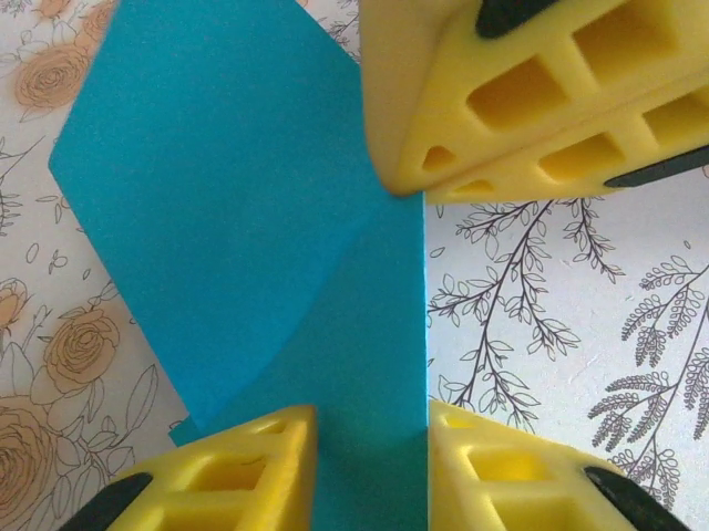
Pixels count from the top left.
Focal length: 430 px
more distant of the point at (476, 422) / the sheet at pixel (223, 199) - the sheet at pixel (223, 199)
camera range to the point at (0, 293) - 160 mm
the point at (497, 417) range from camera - 122 mm
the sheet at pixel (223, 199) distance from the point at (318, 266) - 38 mm
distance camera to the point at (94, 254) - 162 mm
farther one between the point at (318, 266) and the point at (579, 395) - the point at (579, 395)
